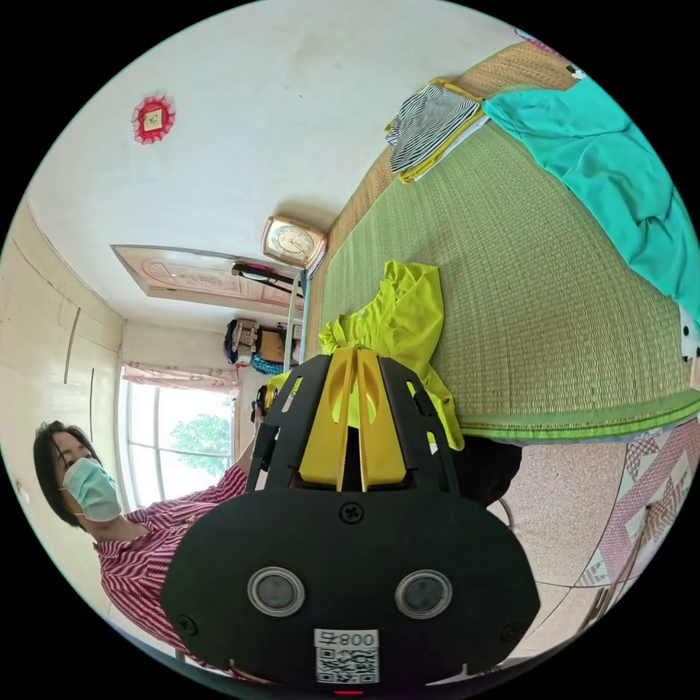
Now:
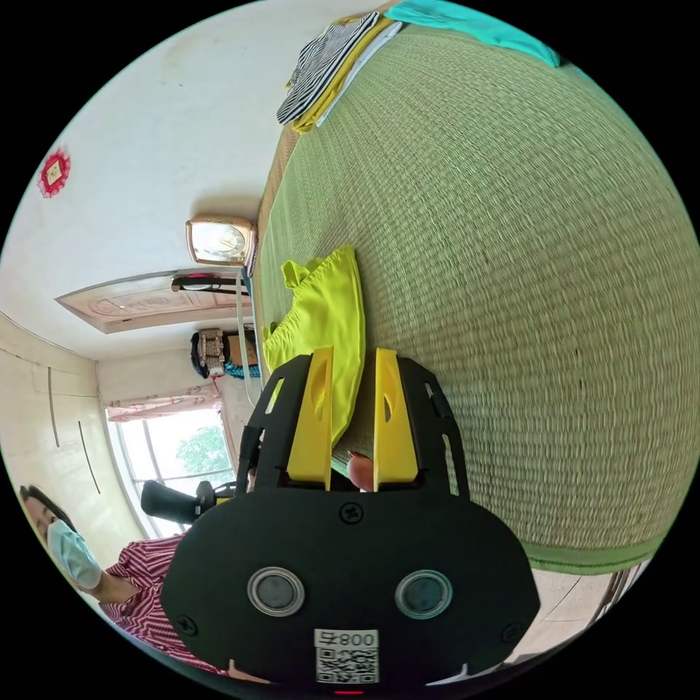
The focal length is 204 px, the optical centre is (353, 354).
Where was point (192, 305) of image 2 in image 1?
[239, 293]
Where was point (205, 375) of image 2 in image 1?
[233, 361]
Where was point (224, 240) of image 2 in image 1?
[295, 243]
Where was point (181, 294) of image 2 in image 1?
[234, 280]
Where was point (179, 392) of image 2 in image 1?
[200, 370]
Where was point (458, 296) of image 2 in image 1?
[496, 302]
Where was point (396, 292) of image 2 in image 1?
[465, 299]
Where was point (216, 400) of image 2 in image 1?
[234, 387]
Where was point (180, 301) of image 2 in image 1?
[230, 286]
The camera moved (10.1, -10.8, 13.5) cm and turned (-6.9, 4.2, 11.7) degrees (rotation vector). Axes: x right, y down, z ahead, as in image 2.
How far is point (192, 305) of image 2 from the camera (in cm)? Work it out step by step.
Same point in image 1: (239, 293)
Lens distortion: too large to triangulate
Depth by eye ≈ 151.7 cm
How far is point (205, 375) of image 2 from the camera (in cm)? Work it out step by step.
Same point in image 1: (233, 361)
Lens distortion: too large to triangulate
Depth by eye ≈ 189.1 cm
